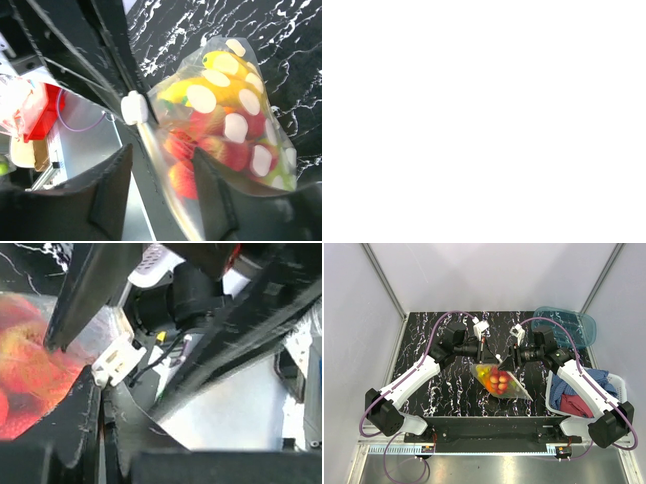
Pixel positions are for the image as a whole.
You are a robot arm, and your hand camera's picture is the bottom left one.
Operator: I'm trying to figure out how much farther back pixel x=216, y=396 is than pixel x=34, y=357. Any idea? Roughly is fine.
Robot: 53 cm
Operator: Estimate the distance from the camera to the white zip slider at x=116, y=364. Roughly is fine.
Robot: 14 cm
Operator: Find the depth of pixel x=204, y=370. Roughly is fine.
Robot: 15 cm
